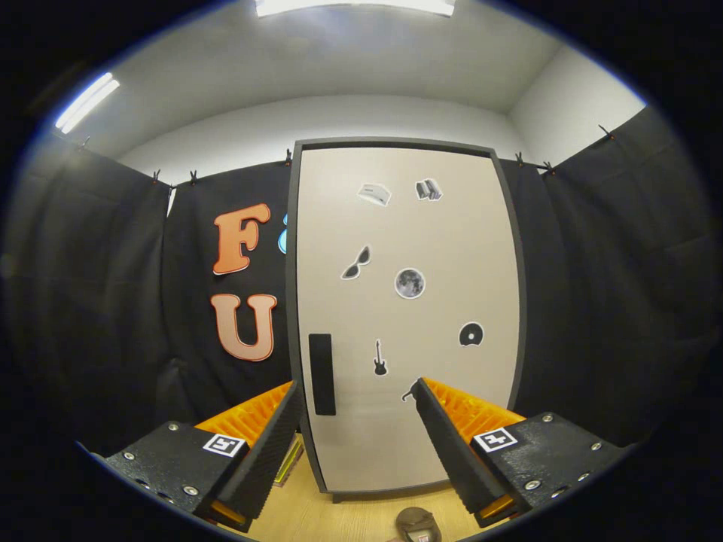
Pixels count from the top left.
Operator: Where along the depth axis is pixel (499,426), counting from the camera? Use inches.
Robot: 2.8 in
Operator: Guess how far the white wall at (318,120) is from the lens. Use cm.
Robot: 134.1 cm
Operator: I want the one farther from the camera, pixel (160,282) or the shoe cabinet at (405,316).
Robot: pixel (160,282)
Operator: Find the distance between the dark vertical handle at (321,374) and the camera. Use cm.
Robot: 32.5 cm
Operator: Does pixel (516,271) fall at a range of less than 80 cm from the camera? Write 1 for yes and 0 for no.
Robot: 1
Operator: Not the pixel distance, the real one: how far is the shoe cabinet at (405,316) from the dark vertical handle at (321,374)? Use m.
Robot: 0.157 m
